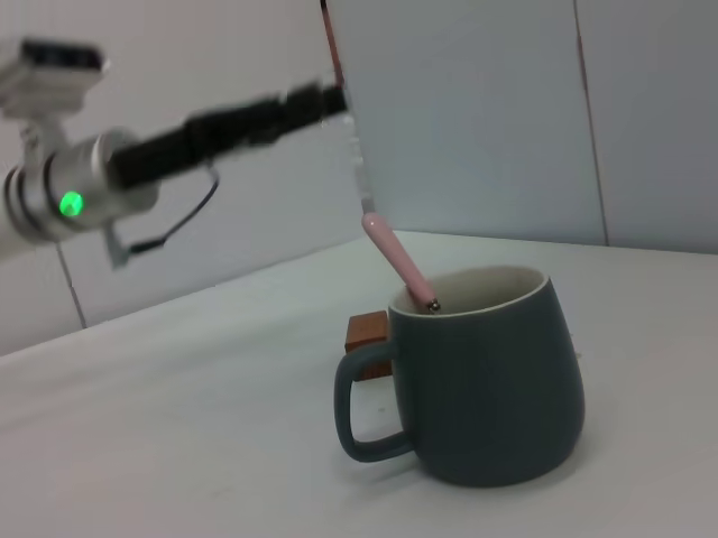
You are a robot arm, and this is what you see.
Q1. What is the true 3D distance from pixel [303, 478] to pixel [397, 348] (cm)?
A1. 10.1 centimetres

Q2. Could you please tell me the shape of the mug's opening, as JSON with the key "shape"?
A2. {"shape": "round"}

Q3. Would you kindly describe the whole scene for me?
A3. A dark grey mug with a handle stands on a white surface, with a pink-handled object resting in it and a reddish-brown block behind it. A blurry white and black device with a glowing light reaches in from the left. Pale panels form the background.

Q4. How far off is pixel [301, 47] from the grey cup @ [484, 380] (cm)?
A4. 71.6 centimetres

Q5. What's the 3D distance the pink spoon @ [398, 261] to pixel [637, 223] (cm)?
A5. 37.8 centimetres

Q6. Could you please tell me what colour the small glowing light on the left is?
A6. Bright green

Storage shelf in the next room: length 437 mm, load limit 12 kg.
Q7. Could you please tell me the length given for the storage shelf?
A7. The storage shelf's length is given as 437 mm.

